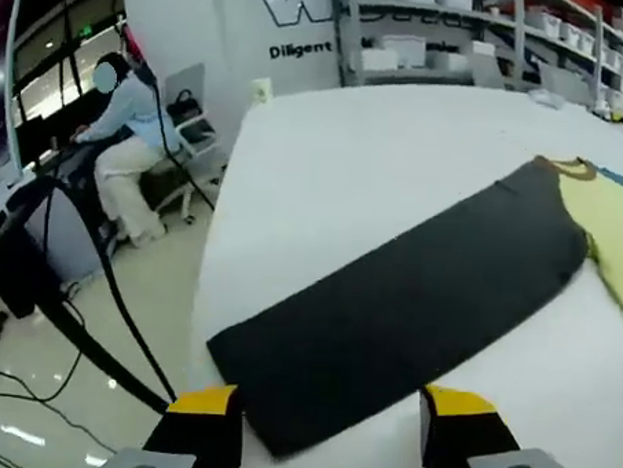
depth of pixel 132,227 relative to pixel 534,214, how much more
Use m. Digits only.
1.371
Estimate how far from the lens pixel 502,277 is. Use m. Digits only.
0.178
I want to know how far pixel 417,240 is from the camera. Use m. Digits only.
0.225
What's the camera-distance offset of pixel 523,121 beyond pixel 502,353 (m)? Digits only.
0.389
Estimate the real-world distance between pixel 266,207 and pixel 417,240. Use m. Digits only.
0.155
